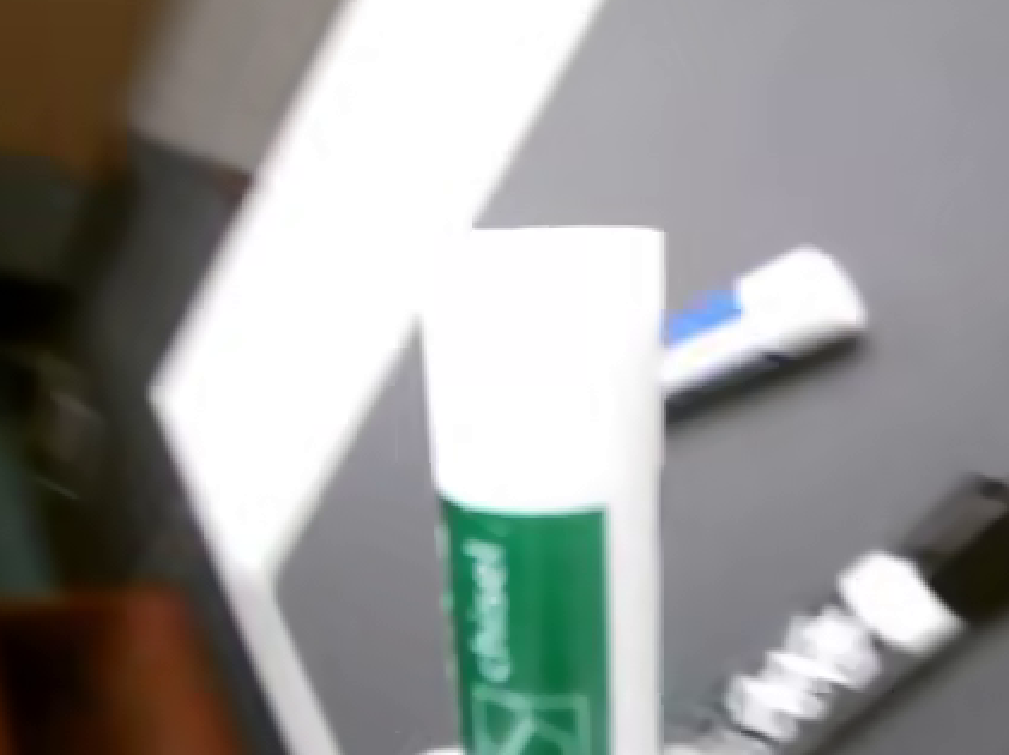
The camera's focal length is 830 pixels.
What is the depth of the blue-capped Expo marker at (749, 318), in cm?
18.7
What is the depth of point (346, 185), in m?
0.289
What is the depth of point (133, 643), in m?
1.080
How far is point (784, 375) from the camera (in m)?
0.183
